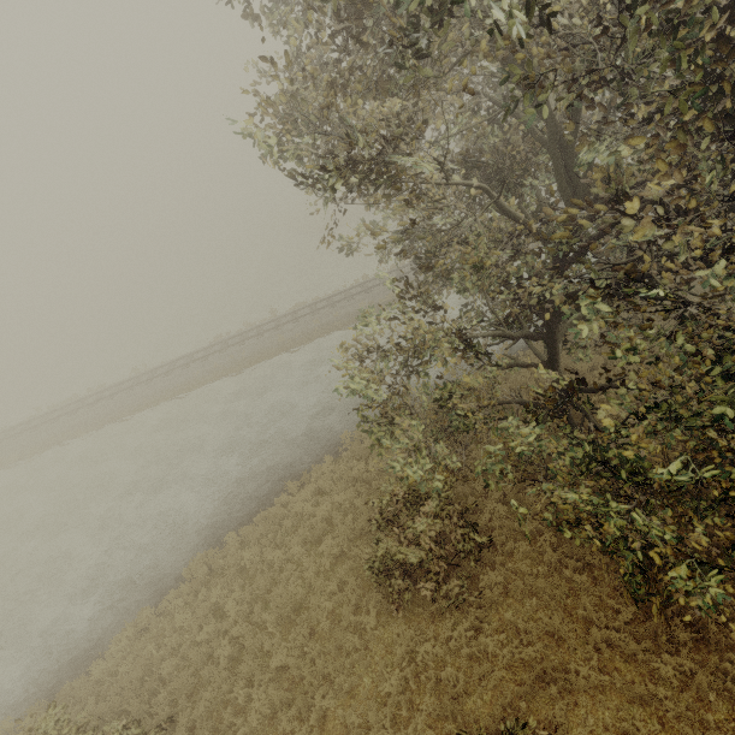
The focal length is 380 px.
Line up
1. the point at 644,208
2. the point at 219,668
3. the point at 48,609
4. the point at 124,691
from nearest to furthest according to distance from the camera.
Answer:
1. the point at 644,208
2. the point at 219,668
3. the point at 124,691
4. the point at 48,609

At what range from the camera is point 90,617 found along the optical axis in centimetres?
1342

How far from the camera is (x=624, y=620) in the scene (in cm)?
824

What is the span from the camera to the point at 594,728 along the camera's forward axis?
6.93 m

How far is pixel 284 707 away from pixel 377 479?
6.75 metres

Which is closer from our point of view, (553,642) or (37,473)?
(553,642)

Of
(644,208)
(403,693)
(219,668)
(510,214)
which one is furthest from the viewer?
(219,668)

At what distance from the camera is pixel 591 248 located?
5.89 metres

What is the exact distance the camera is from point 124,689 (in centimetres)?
1059

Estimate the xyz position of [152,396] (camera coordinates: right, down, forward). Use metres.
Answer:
(-14.59, 1.96, 26.29)

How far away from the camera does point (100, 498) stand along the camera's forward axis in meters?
19.4

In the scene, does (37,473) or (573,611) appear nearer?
(573,611)

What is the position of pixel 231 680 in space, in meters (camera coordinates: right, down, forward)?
(-3.46, 7.98, 9.82)

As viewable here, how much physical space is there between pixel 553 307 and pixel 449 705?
350 inches

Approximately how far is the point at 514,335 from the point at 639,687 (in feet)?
23.8

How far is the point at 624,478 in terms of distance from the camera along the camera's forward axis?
6.44 m

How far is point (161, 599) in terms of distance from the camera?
12.9 metres

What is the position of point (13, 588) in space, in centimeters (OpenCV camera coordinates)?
(-1467, 919, 1611)

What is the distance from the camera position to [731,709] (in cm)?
682

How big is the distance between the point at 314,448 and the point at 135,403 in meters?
16.4

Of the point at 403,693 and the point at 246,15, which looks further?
the point at 403,693
